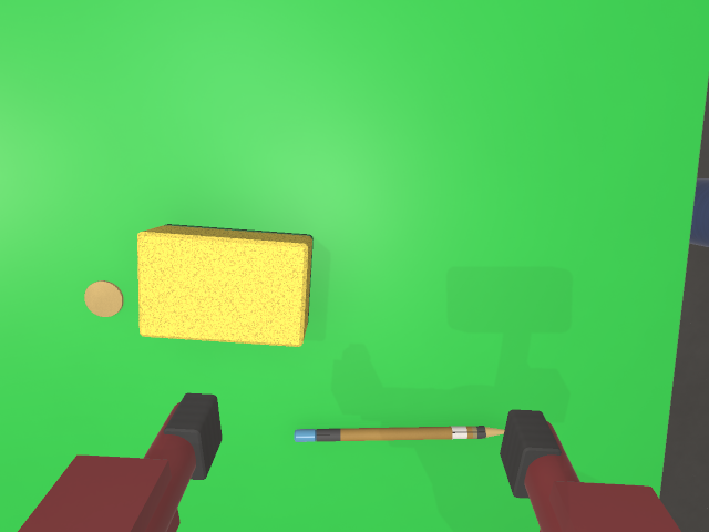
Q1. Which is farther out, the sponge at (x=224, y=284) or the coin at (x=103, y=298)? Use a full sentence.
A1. Of the sponge at (x=224, y=284) and the coin at (x=103, y=298), the more distant from the viewpoint is the coin.

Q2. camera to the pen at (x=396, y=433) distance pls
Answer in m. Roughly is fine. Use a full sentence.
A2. Measured from the camera, the pen at (x=396, y=433) is 0.29 m away.

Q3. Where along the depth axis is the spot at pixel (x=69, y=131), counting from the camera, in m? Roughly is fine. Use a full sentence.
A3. Seen from the camera, the spot at pixel (x=69, y=131) lies at a depth of 0.26 m.

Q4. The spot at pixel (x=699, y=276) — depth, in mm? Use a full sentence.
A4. From the lens, the spot at pixel (x=699, y=276) is about 1121 mm away.

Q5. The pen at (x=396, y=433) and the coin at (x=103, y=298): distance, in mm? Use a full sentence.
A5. The coin at (x=103, y=298) lies at a distance from the pen at (x=396, y=433) of about 204 mm.

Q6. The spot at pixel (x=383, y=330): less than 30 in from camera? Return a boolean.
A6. true

